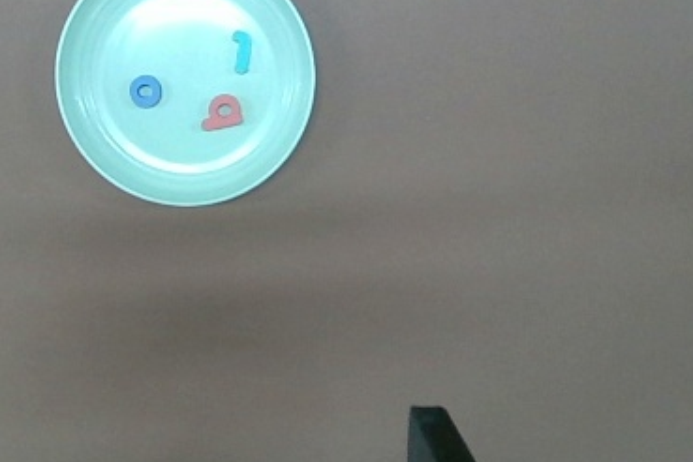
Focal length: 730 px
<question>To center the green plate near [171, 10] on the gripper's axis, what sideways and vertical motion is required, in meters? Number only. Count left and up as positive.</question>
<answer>+0.045, +0.134</answer>
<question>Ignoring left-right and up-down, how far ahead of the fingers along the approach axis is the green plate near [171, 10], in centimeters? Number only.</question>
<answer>41.6</answer>
